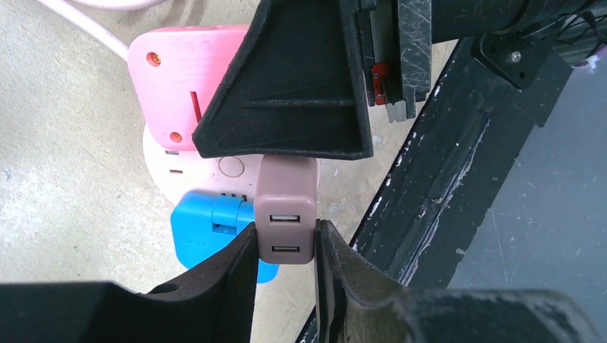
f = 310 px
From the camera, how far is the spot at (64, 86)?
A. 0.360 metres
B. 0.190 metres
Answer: B. 0.190 metres
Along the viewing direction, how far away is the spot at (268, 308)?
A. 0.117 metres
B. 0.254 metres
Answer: B. 0.254 metres
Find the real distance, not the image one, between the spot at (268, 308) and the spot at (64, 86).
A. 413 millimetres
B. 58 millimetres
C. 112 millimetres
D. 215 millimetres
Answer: D. 215 millimetres
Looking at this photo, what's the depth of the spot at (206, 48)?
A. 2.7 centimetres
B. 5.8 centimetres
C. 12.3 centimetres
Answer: C. 12.3 centimetres
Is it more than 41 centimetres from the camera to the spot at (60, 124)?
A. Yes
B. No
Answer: B. No
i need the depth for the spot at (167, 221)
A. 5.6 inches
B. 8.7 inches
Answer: B. 8.7 inches
